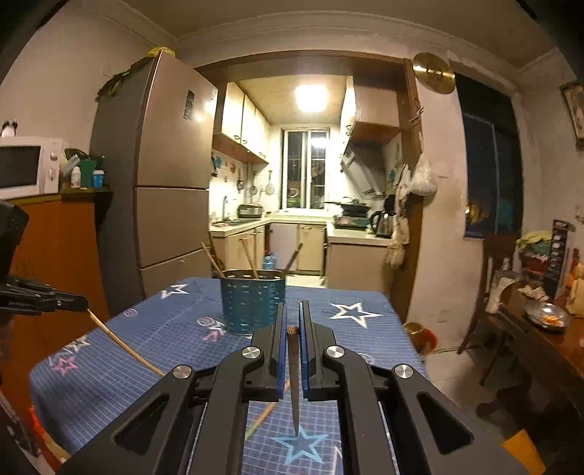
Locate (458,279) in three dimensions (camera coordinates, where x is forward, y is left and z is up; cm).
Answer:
(122.4, -115.0, -20.8)

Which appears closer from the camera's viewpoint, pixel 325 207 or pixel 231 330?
pixel 231 330

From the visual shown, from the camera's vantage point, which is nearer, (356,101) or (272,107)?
(356,101)

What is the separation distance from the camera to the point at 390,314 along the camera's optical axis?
58.0 centimetres

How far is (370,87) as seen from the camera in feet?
4.34

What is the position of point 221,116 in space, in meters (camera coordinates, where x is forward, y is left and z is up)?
(1.722, 0.641, 1.214)

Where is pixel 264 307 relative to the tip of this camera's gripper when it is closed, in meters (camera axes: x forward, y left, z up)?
(0.348, 0.060, -0.091)

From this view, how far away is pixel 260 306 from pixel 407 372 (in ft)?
1.42

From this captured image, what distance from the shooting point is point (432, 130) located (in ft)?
3.53

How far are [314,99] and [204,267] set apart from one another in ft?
7.69

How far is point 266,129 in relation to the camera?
302.0 centimetres

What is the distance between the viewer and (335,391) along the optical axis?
0.216ft

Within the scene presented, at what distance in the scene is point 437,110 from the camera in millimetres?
1036

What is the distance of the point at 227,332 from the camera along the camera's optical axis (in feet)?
1.61

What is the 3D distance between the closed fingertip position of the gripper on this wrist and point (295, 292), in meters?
0.64

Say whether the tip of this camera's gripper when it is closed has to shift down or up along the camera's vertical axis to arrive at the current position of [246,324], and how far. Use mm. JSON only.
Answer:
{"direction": "down", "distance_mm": 135}

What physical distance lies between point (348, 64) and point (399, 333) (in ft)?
5.47

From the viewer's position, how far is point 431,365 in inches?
47.83

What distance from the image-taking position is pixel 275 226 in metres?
3.13

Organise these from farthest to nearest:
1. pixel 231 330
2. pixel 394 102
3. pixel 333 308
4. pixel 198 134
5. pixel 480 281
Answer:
1. pixel 394 102
2. pixel 480 281
3. pixel 198 134
4. pixel 333 308
5. pixel 231 330

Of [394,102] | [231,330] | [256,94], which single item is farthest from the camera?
[256,94]

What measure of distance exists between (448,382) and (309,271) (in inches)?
93.29

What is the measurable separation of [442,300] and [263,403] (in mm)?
1470

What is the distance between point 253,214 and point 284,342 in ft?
10.41

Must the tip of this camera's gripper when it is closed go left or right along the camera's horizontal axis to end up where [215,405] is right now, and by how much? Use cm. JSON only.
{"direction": "left", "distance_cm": 2.3}

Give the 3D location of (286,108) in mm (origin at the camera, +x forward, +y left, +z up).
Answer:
(2620, 66, 1899)

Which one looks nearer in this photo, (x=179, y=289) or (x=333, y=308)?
(x=333, y=308)
